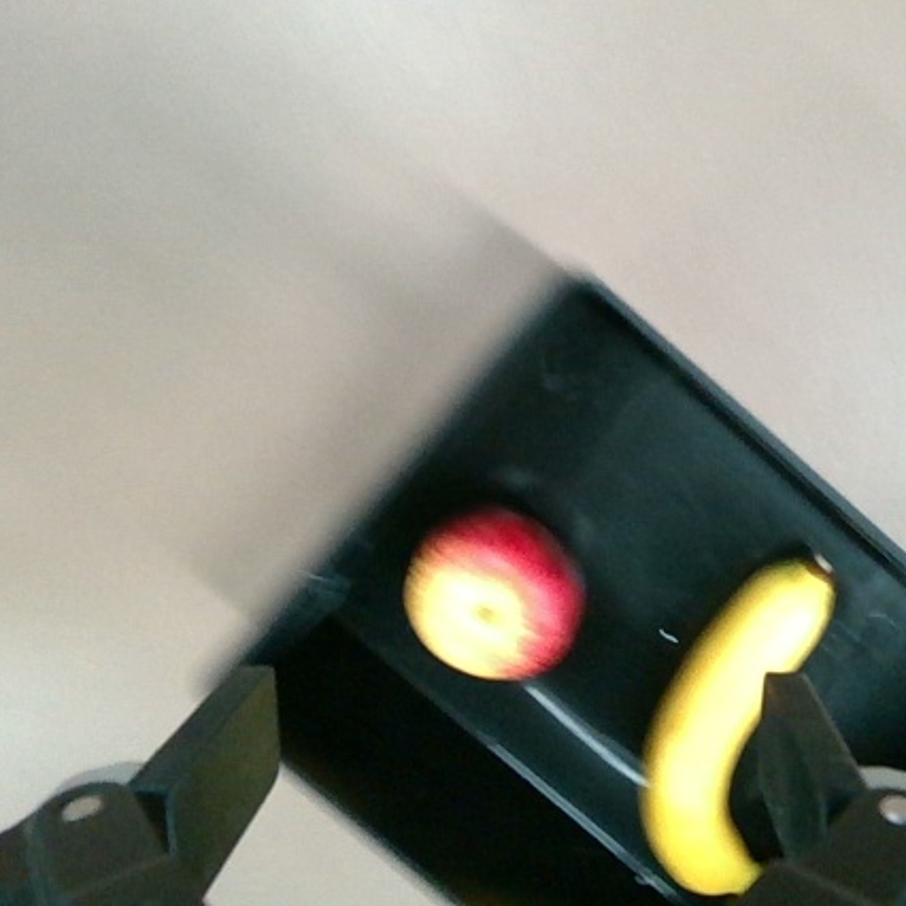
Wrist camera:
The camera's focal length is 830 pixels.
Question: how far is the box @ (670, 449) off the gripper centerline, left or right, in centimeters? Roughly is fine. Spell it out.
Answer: Six centimetres right

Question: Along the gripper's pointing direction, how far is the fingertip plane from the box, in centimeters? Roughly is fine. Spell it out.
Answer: Twenty-five centimetres

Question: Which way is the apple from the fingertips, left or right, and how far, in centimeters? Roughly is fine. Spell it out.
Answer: Two centimetres left

